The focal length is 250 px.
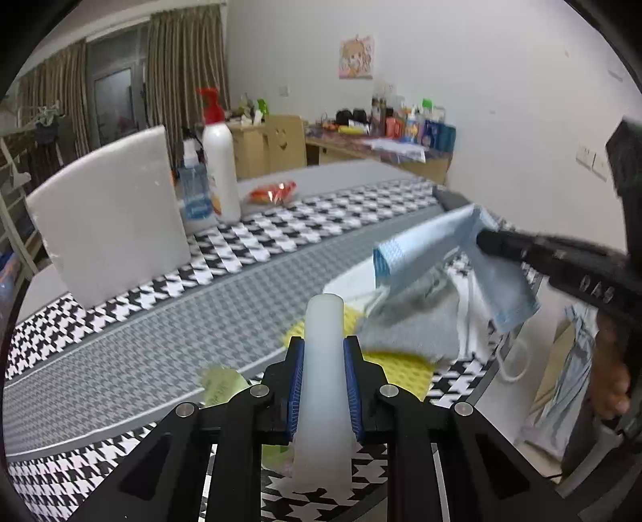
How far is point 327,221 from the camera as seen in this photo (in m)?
0.345

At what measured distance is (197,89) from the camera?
2.320 metres

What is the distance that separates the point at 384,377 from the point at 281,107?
2.471 metres

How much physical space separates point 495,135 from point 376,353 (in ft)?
3.816

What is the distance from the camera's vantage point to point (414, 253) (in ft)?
0.442

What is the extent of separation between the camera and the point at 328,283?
0.812 ft

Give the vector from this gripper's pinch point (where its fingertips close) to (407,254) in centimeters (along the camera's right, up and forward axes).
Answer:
(4.8, 4.9, 0.3)

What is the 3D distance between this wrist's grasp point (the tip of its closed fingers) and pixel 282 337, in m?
0.075

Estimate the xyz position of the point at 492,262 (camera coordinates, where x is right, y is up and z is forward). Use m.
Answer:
(0.119, 0.012, 0.145)

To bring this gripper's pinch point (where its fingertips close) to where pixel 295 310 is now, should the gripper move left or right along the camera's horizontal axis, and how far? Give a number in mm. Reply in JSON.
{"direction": "left", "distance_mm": 24}

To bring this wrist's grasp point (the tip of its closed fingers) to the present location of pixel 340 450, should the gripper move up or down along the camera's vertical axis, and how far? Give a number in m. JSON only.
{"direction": "down", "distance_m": 0.025}

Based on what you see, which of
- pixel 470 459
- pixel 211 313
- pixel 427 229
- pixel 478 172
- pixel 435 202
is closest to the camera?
pixel 470 459

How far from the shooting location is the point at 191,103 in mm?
2408

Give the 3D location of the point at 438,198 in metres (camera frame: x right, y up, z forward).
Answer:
(0.228, 0.160, 0.431)

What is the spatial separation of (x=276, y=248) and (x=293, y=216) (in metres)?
0.086

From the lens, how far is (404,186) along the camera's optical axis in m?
0.485

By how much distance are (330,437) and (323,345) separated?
44mm

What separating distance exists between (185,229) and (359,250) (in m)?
0.255

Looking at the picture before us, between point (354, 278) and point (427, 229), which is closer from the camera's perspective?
point (427, 229)

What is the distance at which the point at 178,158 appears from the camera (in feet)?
8.496

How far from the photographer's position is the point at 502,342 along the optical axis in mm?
190

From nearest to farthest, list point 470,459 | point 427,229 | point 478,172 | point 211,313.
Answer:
point 470,459, point 427,229, point 211,313, point 478,172

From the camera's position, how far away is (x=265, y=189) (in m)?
0.381

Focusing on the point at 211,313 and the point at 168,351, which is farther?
the point at 211,313

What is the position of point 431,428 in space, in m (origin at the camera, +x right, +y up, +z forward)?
(0.034, -0.046, 0.061)

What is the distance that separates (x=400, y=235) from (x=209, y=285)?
195mm

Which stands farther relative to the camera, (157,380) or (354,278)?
(354,278)
